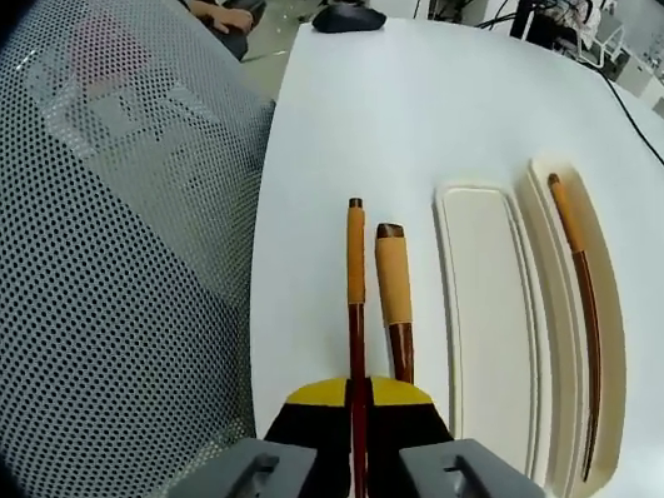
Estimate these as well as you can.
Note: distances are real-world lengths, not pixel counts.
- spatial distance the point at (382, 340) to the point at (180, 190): 13.8 cm
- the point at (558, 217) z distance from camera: 13.7 cm
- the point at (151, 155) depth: 11.3 cm
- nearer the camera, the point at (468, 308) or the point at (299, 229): The point at (468, 308)
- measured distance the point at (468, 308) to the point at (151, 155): 19.1 cm
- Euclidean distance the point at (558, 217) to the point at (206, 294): 23.9 cm
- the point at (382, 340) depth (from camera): 12.7 cm
